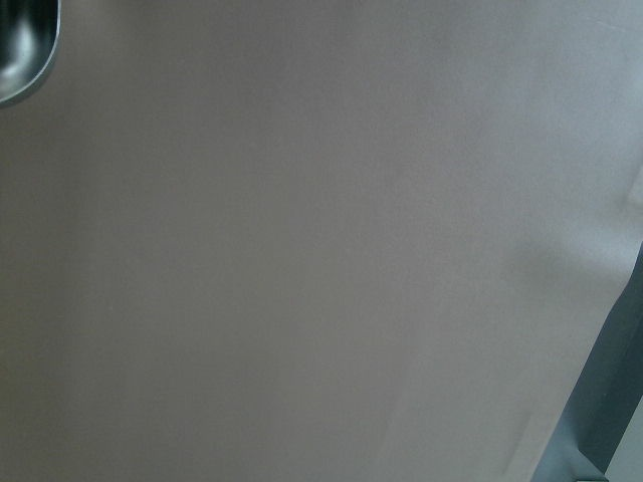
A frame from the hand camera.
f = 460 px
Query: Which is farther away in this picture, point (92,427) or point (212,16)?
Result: point (92,427)
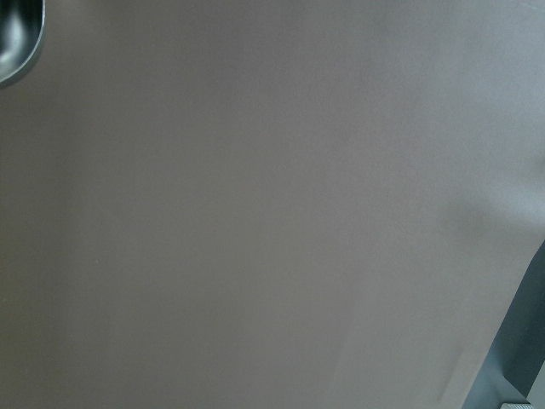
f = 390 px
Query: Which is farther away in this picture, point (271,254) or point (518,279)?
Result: point (518,279)
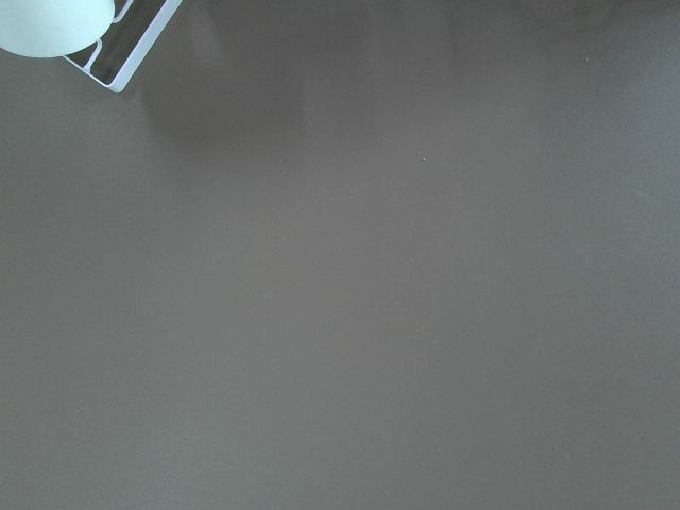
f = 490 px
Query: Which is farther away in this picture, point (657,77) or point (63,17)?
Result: point (657,77)
